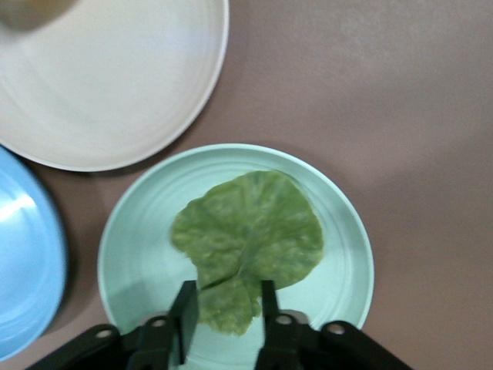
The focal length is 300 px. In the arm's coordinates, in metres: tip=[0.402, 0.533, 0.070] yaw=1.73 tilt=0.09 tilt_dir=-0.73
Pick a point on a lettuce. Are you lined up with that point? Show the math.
Lettuce: at (246, 243)
Spot straight below the gripper: (237, 257)
Offset right in the picture ≈ 0.007 m
Offset up in the picture ≈ 0.010 m
Picture right, in the arm's axes = (cos(yaw), sin(yaw)) = (cos(1.73), sin(1.73)) = (-0.159, 0.987)
Picture up, in the arm's axes = (-sin(yaw), cos(yaw)) = (-0.987, -0.159)
Move = offset right × picture right + offset up × picture up = 0.007 × (-0.159, 0.987) + 0.010 × (-0.987, -0.159) = (-0.011, 0.005) m
New position = tip + move = (0.402, 0.533) + (-0.011, 0.005) = (0.391, 0.538) m
Distance to move = √((-0.011)² + 0.005²) = 0.012 m
Lined up (within 0.02 m)? 0.012 < 0.02, so yes
